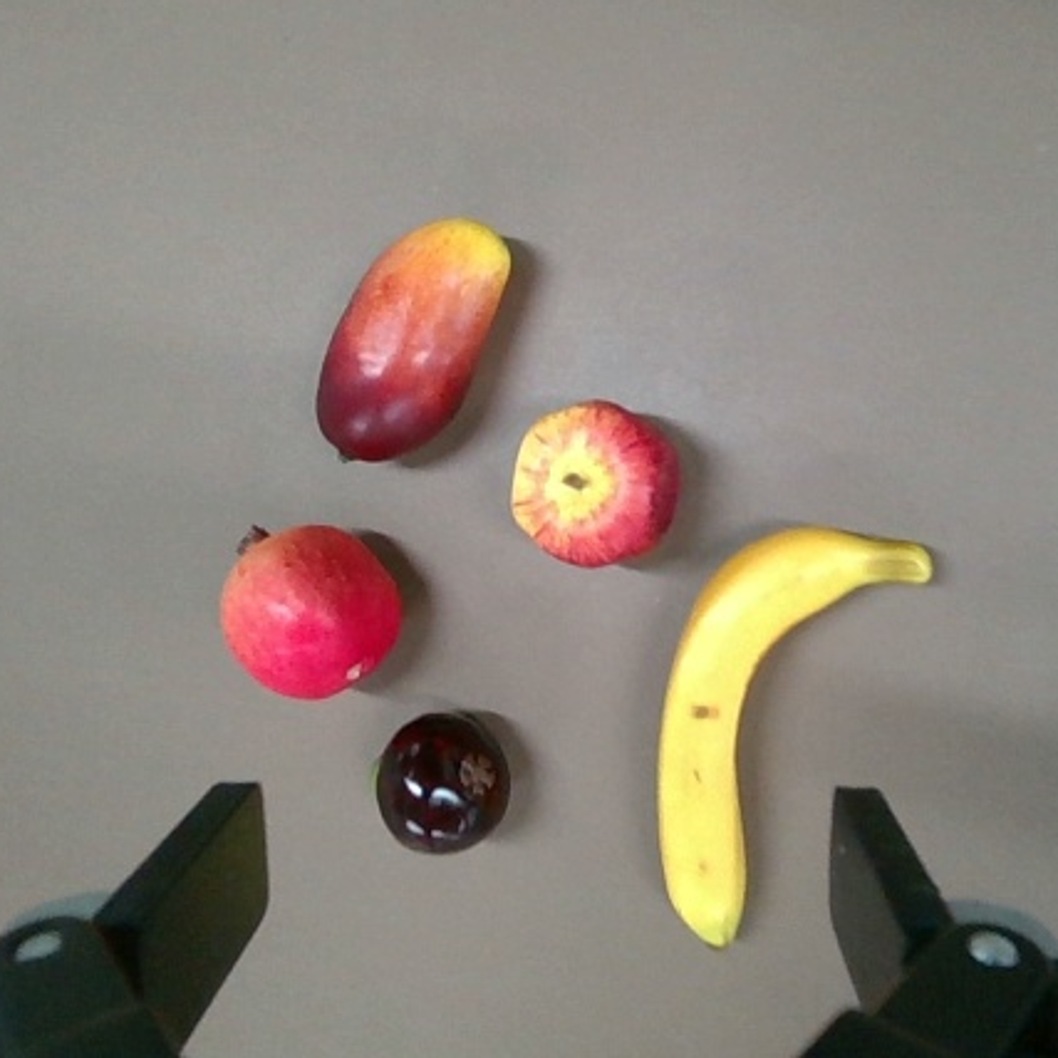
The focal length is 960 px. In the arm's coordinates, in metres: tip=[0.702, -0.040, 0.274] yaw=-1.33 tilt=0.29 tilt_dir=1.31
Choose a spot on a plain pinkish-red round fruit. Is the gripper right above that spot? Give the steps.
Plain pinkish-red round fruit: at (310, 600)
Going straight down, the gripper lands at: (732, 652)
Gap right in the picture ≈ -0.178 m
Gap up in the picture ≈ 0.021 m
Picture right, in the arm's axes = (cos(yaw), sin(yaw)) = (cos(-1.33), sin(-1.33)) = (0.238, -0.971)
Picture up, in the arm's axes = (-sin(yaw), cos(yaw)) = (0.971, 0.238)
Move = gap right * picture right + gap up * picture up = -0.178 * (0.238, -0.971) + 0.021 * (0.971, 0.238) = (-0.022, 0.178) m
Target = tip + move = (0.702, -0.040) + (-0.022, 0.178) = (0.680, 0.138) m
Distance to move = sqrt((-0.022)^2 + 0.178^2) = 0.179 m
Lined up (within 0.02 m)? 0.179 >= 0.02, so no
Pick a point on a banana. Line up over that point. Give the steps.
Banana: at (789, 576)
Going straight down, the gripper lands at: (732, 652)
Gap right in the picture ≈ 0.024 m
Gap up in the picture ≈ 0.030 m
Picture right, in the arm's axes = (cos(yaw), sin(yaw)) = (cos(-1.33), sin(-1.33)) = (0.238, -0.971)
Picture up, in the arm's axes = (-sin(yaw), cos(yaw)) = (0.971, 0.238)
Move = gap right * picture right + gap up * picture up = 0.024 * (0.238, -0.971) + 0.030 * (0.971, 0.238) = (0.035, -0.016) m
Target = tip + move = (0.702, -0.040) + (0.035, -0.016) = (0.737, -0.056) m
Distance to move = sqrt(0.035^2 + (-0.016)^2) = 0.038 m
Lined up to begin with (within 0.02 m)? 0.038 >= 0.02, so no
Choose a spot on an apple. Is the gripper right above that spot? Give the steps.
Apple: at (595, 476)
Going straight down, the gripper lands at: (732, 652)
Gap right in the picture ≈ -0.049 m
Gap up in the picture ≈ 0.072 m
Picture right, in the arm's axes = (cos(yaw), sin(yaw)) = (cos(-1.33), sin(-1.33)) = (0.238, -0.971)
Picture up, in the arm's axes = (-sin(yaw), cos(yaw)) = (0.971, 0.238)
Move = gap right * picture right + gap up * picture up = -0.049 * (0.238, -0.971) + 0.072 * (0.971, 0.238) = (0.058, 0.065) m
Target = tip + move = (0.702, -0.040) + (0.058, 0.065) = (0.760, 0.025) m
Distance to move = sqrt(0.058^2 + 0.065^2) = 0.087 m
Lined up (within 0.02 m)? 0.087 >= 0.02, so no
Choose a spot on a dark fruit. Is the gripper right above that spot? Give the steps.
Dark fruit: at (442, 774)
Going straight down, the gripper lands at: (732, 652)
Gap right in the picture ≈ -0.126 m
Gap up in the picture ≈ -0.055 m
Picture right, in the arm's axes = (cos(yaw), sin(yaw)) = (cos(-1.33), sin(-1.33)) = (0.238, -0.971)
Picture up, in the arm's axes = (-sin(yaw), cos(yaw)) = (0.971, 0.238)
Move = gap right * picture right + gap up * picture up = -0.126 * (0.238, -0.971) + (-0.055) * (0.971, 0.238) = (-0.083, 0.109) m
Target = tip + move = (0.702, -0.040) + (-0.083, 0.109) = (0.619, 0.069) m
Distance to move = sqrt((-0.083)^2 + 0.109^2) = 0.137 m
Lined up (within 0.02 m)? 0.137 >= 0.02, so no
